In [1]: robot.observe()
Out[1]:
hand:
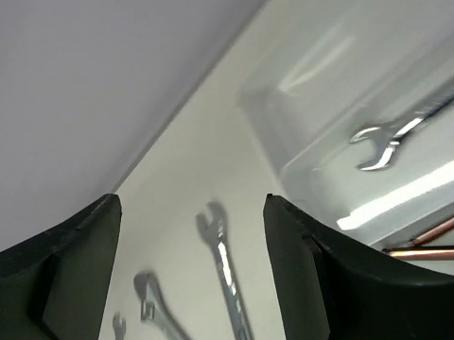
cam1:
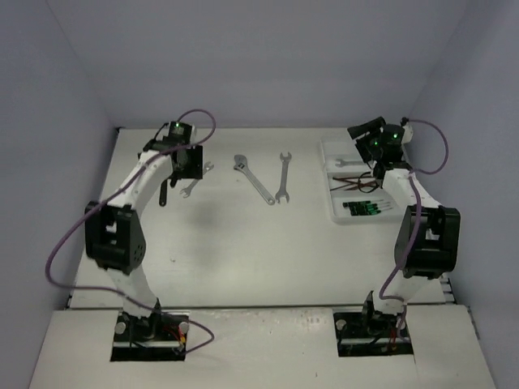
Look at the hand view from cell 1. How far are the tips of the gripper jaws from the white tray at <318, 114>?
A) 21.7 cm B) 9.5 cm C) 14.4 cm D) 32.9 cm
A
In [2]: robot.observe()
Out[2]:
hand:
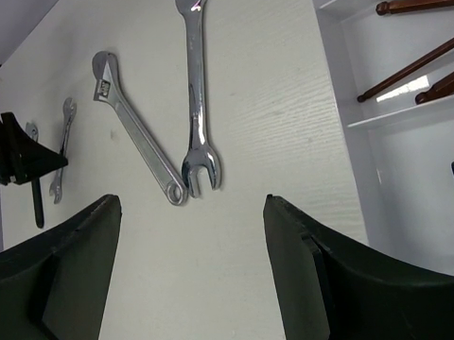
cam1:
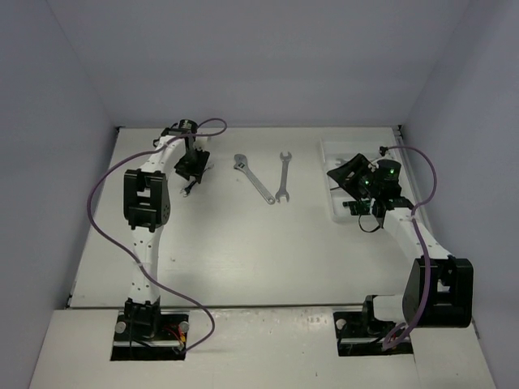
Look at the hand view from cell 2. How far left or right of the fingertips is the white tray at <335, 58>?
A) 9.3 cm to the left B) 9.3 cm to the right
B
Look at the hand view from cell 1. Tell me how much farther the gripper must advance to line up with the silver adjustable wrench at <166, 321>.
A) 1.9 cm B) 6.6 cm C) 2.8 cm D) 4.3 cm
B
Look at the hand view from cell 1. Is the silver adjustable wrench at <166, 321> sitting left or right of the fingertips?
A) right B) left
B
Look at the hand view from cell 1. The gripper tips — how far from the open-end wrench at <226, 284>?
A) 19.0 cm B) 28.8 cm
B
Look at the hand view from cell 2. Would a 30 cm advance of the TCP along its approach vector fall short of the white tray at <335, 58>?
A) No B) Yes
A
